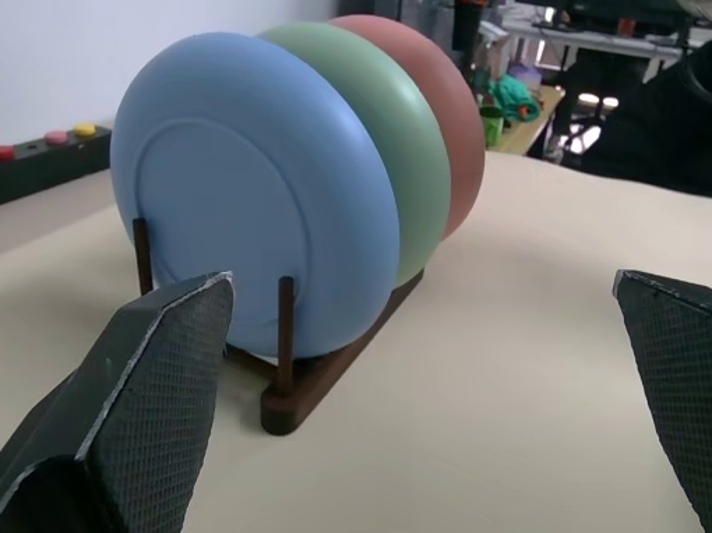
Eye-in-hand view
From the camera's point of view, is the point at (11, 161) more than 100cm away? No
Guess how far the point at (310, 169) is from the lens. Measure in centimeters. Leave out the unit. 23.4
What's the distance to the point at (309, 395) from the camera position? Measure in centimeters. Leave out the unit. 29.0
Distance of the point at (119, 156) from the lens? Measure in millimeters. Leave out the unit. 280
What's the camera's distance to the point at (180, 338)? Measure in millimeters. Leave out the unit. 78
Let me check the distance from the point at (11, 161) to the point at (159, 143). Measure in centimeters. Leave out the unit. 32.3
